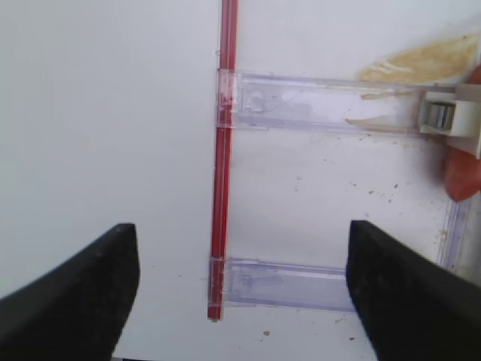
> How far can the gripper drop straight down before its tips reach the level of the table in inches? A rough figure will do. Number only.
6
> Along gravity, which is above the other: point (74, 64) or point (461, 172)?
point (461, 172)
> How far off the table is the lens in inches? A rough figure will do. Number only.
10
